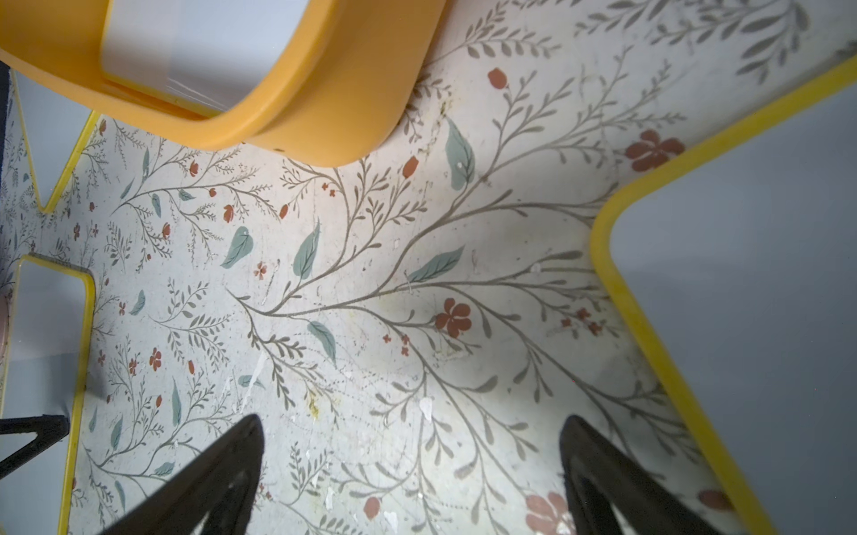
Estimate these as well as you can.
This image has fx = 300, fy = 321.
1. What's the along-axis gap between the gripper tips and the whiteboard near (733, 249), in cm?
2.3 centimetres
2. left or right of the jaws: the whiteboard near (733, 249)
Right
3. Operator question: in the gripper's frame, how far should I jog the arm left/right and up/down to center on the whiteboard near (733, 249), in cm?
Right 9.8 centimetres, up 5.0 centimetres
